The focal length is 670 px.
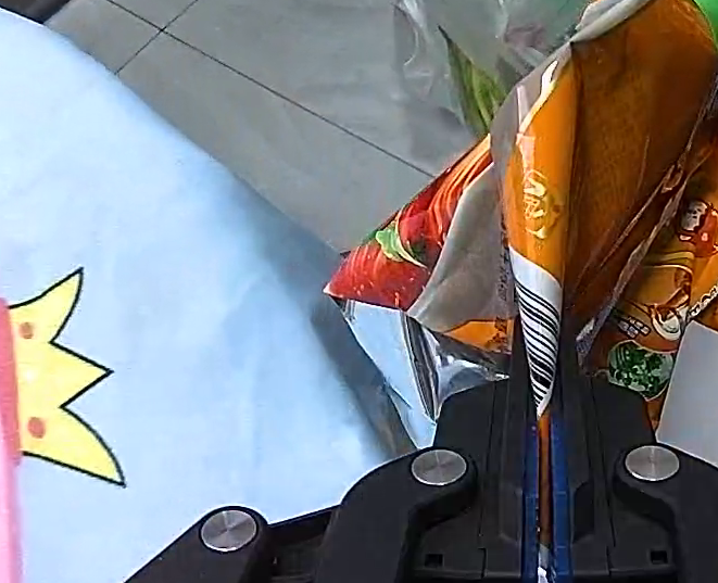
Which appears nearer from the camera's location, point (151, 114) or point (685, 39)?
point (685, 39)

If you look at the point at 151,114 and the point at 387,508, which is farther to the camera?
the point at 151,114

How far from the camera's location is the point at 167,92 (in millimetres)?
925

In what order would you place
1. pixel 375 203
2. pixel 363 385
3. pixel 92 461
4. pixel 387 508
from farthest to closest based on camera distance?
1. pixel 375 203
2. pixel 363 385
3. pixel 92 461
4. pixel 387 508

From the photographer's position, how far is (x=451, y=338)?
133 millimetres

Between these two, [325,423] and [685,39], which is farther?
[325,423]

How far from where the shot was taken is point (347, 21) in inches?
39.23

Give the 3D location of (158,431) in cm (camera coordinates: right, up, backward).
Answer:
(-5.6, -3.9, -17.4)

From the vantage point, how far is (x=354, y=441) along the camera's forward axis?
0.179 m

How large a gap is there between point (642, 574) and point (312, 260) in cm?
16.3

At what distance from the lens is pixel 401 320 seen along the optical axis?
0.481ft

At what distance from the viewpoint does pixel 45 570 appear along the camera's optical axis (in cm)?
15.8

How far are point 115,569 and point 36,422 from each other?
4.5 centimetres

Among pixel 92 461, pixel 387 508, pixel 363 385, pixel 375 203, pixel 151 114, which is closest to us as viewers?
pixel 387 508

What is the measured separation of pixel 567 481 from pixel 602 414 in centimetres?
1.5

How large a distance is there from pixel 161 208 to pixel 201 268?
0.025 metres

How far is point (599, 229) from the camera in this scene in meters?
0.114

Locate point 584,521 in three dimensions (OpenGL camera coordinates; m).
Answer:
(0.026, -0.030, -0.077)

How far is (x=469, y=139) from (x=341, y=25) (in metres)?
0.288

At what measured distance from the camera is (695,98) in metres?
0.114

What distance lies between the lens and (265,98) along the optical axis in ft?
3.047

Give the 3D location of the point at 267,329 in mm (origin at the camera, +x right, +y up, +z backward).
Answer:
(-26, -11, -188)

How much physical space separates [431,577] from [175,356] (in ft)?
0.408
